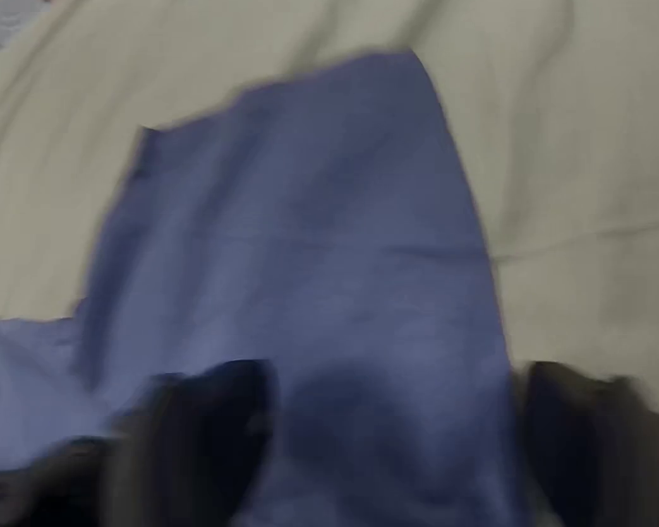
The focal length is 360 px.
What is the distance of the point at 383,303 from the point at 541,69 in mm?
130

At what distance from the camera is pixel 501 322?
0.359 feet

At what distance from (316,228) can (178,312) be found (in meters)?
0.070

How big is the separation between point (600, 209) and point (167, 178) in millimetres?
198

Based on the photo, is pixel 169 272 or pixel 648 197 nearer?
pixel 648 197

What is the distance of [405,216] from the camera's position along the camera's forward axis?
130 millimetres

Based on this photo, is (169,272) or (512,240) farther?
(169,272)

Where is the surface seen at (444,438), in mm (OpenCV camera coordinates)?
(34, 57, 103)

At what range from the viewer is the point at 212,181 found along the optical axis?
0.161 m

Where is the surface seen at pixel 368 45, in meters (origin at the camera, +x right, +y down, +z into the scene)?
(0.017, -0.112, 0.162)

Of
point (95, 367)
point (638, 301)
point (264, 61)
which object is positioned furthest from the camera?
point (264, 61)

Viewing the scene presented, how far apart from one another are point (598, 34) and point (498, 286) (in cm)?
15.3

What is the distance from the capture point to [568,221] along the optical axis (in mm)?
110

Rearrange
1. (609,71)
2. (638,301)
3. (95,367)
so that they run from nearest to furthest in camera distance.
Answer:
(638,301)
(609,71)
(95,367)

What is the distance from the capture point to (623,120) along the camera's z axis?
11.1 centimetres

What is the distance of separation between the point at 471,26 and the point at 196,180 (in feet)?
0.529

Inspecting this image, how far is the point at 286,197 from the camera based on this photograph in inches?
5.73

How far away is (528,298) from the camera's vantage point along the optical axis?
0.109 metres

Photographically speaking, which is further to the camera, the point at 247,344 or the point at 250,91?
the point at 250,91

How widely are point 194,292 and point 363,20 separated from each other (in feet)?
0.547

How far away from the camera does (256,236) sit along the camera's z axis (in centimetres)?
14.3

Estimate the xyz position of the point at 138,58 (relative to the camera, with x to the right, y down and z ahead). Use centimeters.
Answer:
(-16.1, -15.4, 23.3)

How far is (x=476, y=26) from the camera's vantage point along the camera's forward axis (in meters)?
0.147
